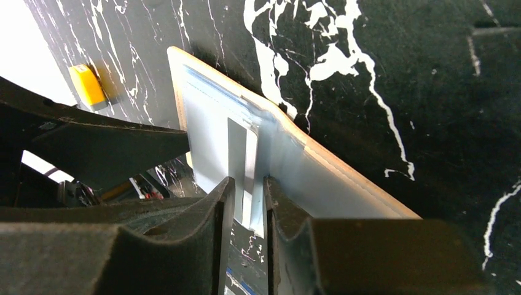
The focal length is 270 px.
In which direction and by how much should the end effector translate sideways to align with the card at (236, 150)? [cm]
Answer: left 0.6
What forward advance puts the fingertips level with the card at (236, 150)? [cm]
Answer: 1.1
